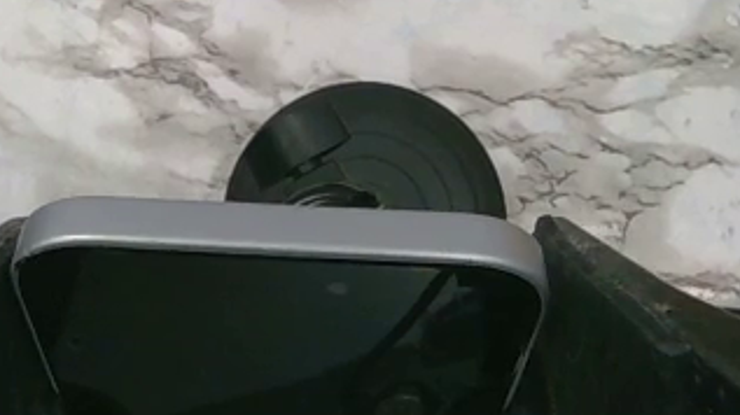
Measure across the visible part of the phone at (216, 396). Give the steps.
True size ≈ 7.1 cm
Edge pixels: (58, 389), (503, 409)
Apparent size = sqrt((503 - 58)^2 + (409 - 389)^2) = 445 px
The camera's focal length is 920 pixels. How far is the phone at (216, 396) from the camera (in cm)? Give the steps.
Depth = focal length * true size / apparent size = 920 * 7.1 / 445 = 14.7 cm
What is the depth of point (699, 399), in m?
0.080
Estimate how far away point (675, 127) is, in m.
0.369
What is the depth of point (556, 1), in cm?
38.6
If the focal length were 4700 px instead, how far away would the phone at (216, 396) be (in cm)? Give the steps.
Depth = focal length * true size / apparent size = 4700 * 7.1 / 445 = 75.0 cm
